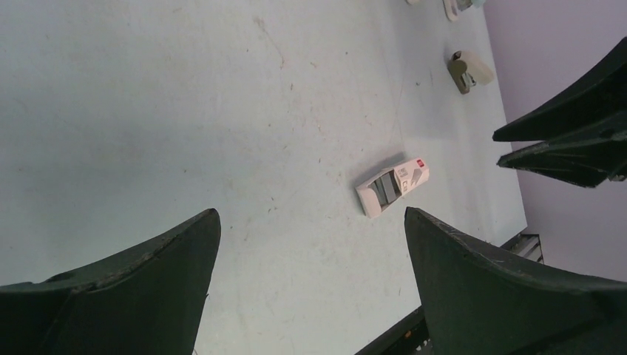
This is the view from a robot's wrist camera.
Q: Verify: TCP axis passes within 0.05 m of the small cardboard box at [397, 179].
A: No.
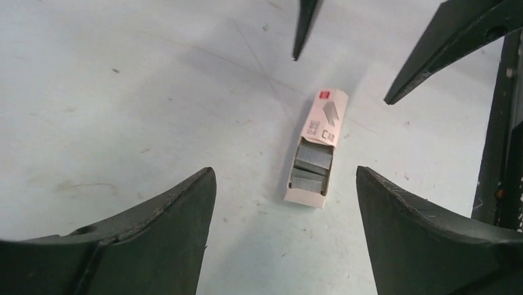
Q: Verify: TCP axis passes within 0.03 m of the small cardboard box at [306, 192].
A: No.
